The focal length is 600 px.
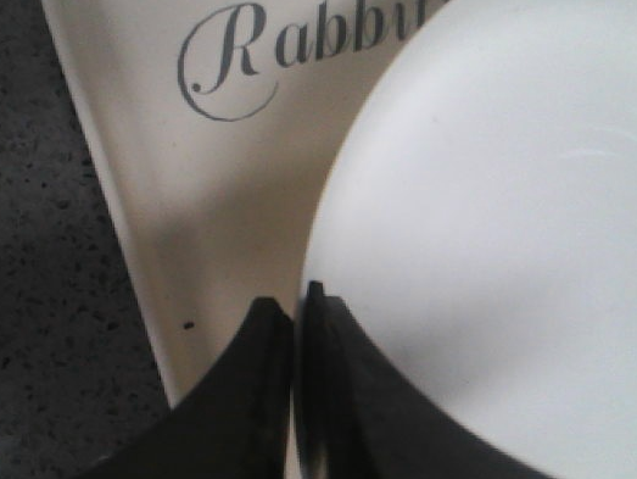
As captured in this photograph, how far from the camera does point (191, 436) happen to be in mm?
72

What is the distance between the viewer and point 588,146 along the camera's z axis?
17.3cm

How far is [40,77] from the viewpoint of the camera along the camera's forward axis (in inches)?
5.95

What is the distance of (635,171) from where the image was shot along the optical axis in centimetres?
17.9

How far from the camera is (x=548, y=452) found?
0.175 metres

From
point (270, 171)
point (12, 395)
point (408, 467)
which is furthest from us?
point (270, 171)

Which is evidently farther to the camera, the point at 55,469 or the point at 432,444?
the point at 55,469

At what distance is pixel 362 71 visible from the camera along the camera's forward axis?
0.588 feet

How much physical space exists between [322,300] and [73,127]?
0.276 ft

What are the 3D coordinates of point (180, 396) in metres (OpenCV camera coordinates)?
(-0.035, 0.040, 0.153)

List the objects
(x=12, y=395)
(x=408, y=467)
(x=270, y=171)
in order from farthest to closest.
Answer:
(x=270, y=171), (x=12, y=395), (x=408, y=467)

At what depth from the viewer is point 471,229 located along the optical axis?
163 millimetres

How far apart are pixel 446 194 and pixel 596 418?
3.16 inches

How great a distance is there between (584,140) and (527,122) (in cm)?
1.9

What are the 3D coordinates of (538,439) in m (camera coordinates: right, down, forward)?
(0.061, 0.055, 0.174)

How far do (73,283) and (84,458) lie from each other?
4.3cm

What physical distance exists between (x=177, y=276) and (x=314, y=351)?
64 millimetres

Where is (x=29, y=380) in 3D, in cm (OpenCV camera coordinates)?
(-7.1, 3.5, 14.8)

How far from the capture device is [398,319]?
0.156m

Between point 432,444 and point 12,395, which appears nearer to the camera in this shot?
point 432,444

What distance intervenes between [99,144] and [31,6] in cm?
4.3

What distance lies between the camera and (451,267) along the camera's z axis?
0.529 ft
